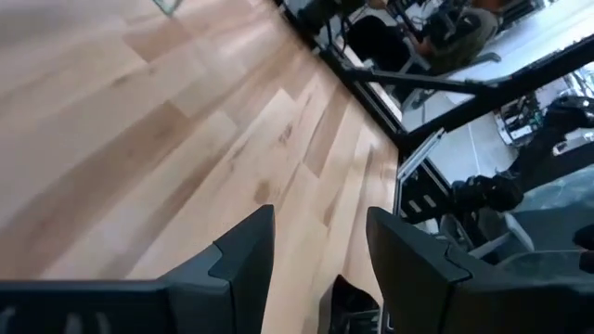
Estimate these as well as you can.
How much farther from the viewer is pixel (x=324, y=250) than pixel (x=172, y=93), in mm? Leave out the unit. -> 66
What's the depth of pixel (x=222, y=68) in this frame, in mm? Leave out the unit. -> 422
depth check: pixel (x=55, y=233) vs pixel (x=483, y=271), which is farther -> pixel (x=55, y=233)
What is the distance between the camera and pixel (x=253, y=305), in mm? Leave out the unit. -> 74
